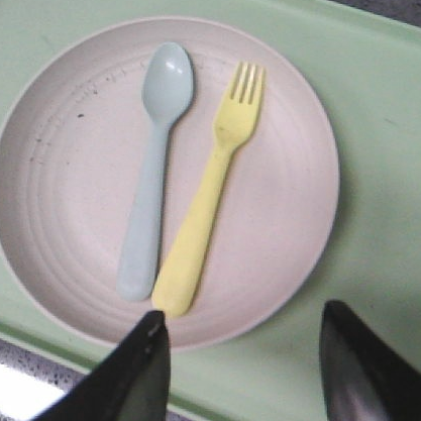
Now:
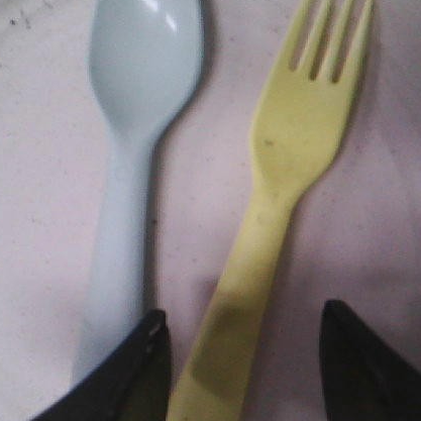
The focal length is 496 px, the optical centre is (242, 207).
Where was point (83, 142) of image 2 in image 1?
[135, 131]
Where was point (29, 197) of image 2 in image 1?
[108, 155]
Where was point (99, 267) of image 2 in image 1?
[141, 184]
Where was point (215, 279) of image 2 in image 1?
[195, 190]
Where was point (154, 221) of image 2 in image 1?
[168, 163]
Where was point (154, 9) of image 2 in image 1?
[172, 73]
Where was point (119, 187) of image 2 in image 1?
[152, 148]
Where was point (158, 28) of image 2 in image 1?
[173, 81]
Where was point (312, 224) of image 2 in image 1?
[241, 166]
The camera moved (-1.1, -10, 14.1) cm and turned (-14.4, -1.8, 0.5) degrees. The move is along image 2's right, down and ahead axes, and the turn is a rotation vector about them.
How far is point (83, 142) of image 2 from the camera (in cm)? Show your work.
Same point in image 1: (135, 131)
Lens distortion: small
Without the rotation = (135, 131) rotated by (14.4, 1.8, -0.5) degrees = (143, -3)
Shift in y = -3 - 142 = -145 px
Pixels from centre = -3 - 207 = -210 px
Depth = (focal length * move down - pixels from centre * move ahead) / shift = (496 * (-10) - (-210) * 14.1) / (-145) = (-4960 - (-2961)) / (-145) = -1999 / (-145) = 13.8 cm
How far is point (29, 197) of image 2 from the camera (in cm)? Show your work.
Same point in image 1: (108, 155)
Lens distortion: small
Without the rotation = (108, 155) rotated by (14.4, 1.8, -0.5) degrees = (116, 25)
Shift in y = 25 - 197 = -172 px
Pixels from centre = 25 - 207 = -182 px
Depth = (focal length * move down - pixels from centre * move ahead) / shift = (496 * (-10) - (-182) * 14.1) / (-172) = (-4960 - (-2566.2)) / (-172) = -2393.8 / (-172) = 13.9 cm
